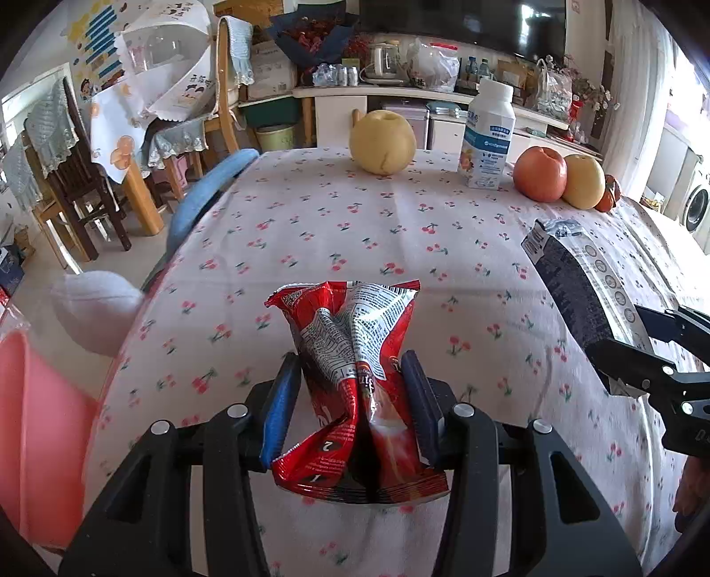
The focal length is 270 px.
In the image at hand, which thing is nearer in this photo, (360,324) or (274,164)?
(360,324)

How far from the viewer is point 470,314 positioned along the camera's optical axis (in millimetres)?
170

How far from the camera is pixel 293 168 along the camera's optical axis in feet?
1.08

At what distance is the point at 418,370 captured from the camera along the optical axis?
9.9cm

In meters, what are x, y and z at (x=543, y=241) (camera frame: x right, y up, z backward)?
(0.132, 0.033, -0.150)

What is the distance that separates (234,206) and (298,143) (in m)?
1.23

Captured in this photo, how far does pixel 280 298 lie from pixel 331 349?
0.04 m

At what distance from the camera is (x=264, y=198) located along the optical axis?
280 mm

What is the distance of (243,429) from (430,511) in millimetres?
98

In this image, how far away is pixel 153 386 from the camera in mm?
137

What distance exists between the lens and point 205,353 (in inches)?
6.12

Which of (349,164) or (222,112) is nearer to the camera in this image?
(349,164)

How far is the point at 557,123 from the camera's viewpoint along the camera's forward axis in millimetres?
934

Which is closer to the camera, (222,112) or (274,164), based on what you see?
(274,164)

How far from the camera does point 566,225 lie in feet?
0.49

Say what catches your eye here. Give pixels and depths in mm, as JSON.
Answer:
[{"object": "pear", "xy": [382, 142], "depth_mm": 267}, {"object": "crumpled red snack wrapper", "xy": [355, 381], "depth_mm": 93}, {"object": "apple", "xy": [539, 173], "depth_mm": 245}, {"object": "white bottle", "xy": [488, 132], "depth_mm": 235}, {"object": "desk", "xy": [355, 221], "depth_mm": 242}]

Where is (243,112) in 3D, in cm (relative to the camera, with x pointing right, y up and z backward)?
(-56.5, 93.4, -112.7)

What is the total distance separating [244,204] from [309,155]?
0.15 metres
